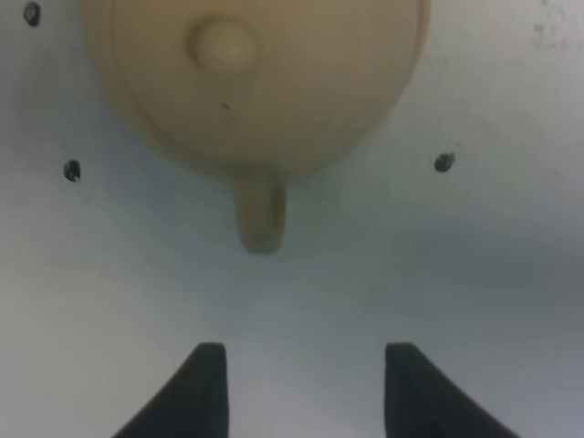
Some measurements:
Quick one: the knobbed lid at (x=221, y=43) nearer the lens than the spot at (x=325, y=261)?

Yes.

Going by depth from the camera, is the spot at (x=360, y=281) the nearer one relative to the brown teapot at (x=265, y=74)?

No.

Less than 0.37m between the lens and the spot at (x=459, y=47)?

Yes.

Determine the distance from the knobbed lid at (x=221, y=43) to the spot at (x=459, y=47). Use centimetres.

9.1cm.

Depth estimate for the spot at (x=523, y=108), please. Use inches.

7.4in.

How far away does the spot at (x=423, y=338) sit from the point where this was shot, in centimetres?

23.9cm.

